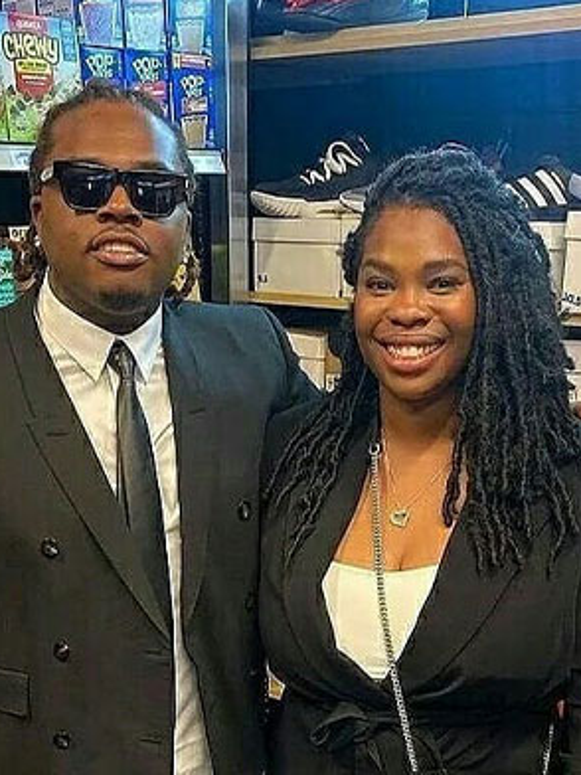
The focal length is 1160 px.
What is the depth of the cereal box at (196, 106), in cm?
248.4
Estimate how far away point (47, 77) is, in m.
2.096
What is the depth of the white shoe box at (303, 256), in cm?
259.6
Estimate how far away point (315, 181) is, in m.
2.574
